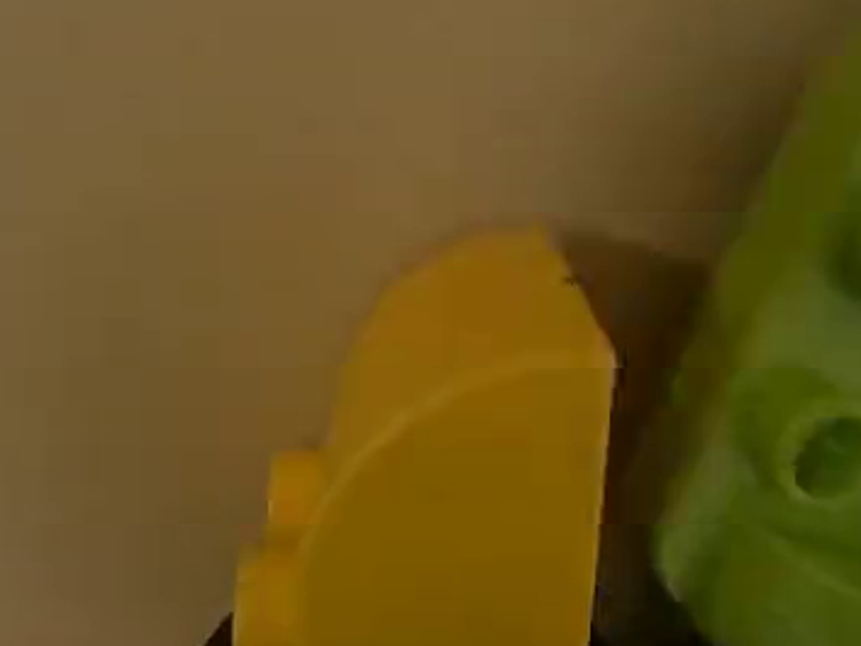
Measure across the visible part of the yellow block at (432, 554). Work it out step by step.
Real span ≈ 2.4 cm
Opposite edges: (261, 538), (596, 570)
Span in the image = √((596 − 261)² + (570 − 538)²) = 337 px
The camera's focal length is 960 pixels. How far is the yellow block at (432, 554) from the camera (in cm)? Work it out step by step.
Distance from the camera = focal length × real span / span in the image = 960 × 2.4 / 337 = 6.8 cm
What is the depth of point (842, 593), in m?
0.071
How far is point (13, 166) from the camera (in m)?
0.081
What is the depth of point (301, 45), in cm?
8.2
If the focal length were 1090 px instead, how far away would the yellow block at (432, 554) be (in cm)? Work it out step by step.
Distance from the camera = focal length × real span / span in the image = 1090 × 2.4 / 337 = 7.8 cm
